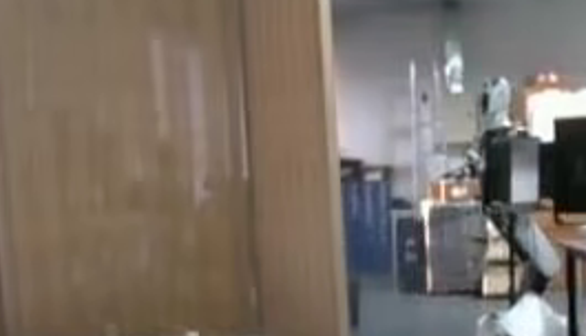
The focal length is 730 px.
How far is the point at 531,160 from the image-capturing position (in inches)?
122.55

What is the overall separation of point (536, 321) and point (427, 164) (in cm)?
417.6

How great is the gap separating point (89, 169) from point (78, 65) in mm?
201

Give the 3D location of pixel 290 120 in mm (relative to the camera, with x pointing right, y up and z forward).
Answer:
(1, 78, 1257)

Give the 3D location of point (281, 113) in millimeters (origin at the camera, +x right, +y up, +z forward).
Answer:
(-14, 92, 1298)

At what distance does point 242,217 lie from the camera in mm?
1544

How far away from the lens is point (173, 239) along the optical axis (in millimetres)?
1523

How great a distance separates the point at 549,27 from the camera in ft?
23.064

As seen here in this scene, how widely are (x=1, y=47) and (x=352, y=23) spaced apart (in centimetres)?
639.2

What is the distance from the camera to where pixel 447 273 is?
6.392 m

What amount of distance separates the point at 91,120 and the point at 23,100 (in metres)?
0.128

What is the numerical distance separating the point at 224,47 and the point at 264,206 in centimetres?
33.6

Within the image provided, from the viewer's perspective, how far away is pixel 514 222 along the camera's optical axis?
145.58 inches

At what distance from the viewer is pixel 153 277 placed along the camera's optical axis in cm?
151.8

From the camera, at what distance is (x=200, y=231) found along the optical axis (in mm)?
1530

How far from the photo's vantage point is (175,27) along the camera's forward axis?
5.016ft

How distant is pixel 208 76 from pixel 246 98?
87 mm

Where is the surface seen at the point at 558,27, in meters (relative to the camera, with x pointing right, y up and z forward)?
(2.623, 1.392, 7.002)
